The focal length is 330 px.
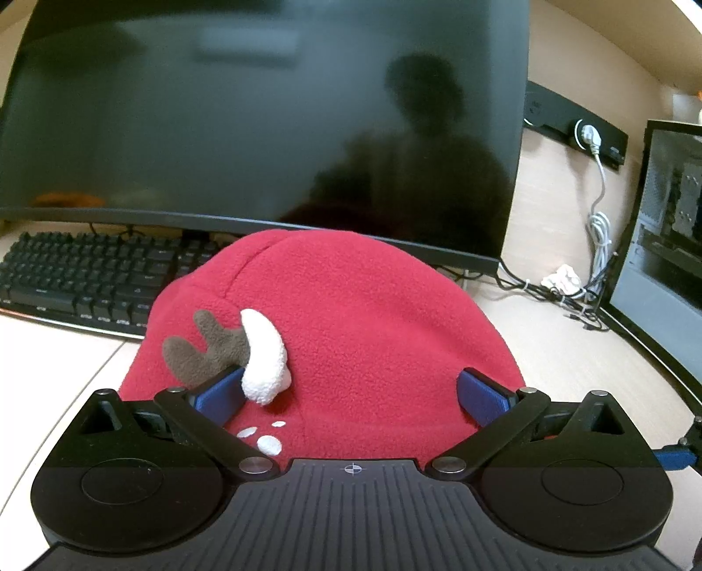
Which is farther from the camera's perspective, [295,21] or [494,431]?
[295,21]

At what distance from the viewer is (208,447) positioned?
0.217 ft

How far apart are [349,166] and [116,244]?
273 millimetres

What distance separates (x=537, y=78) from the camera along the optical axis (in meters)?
0.394

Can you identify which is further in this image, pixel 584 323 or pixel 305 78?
pixel 584 323

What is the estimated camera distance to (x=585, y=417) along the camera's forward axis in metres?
0.069

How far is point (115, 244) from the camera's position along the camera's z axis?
30.3 cm

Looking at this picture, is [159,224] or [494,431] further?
[159,224]

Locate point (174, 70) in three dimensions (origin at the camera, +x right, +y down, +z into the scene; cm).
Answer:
(-16.9, -20.1, 23.0)

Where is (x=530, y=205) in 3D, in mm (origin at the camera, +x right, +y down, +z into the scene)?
(298, -131, 490)

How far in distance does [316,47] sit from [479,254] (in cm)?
26.1

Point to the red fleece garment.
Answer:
(351, 316)

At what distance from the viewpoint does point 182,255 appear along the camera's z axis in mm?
317

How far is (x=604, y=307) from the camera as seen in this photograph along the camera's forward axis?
1.583 ft

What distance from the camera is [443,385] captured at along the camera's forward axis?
0.135 meters

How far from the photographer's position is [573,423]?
0.068 m

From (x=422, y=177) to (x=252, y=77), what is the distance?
0.605 feet

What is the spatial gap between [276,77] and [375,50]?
9.3 cm
